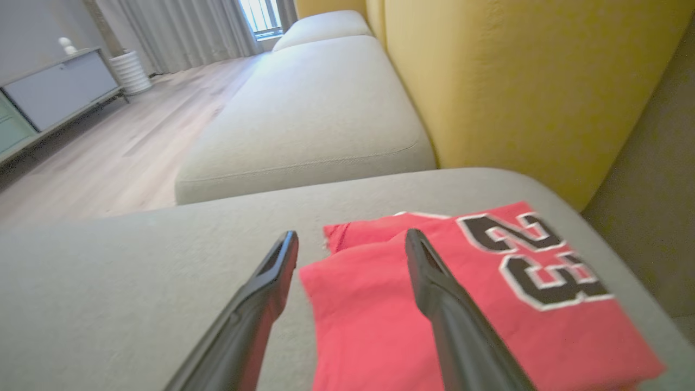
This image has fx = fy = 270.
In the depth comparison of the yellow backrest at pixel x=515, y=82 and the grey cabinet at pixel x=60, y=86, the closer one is the yellow backrest.
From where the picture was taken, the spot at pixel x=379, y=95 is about 25.3 inches away.
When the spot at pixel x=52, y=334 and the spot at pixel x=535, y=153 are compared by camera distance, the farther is the spot at pixel x=535, y=153.
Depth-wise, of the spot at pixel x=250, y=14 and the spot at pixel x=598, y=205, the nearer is the spot at pixel x=598, y=205.
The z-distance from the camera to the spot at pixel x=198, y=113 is 73.6 inches.
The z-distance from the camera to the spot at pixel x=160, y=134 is 66.2 inches.
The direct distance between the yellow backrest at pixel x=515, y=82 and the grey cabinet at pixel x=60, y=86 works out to 112.3 inches.
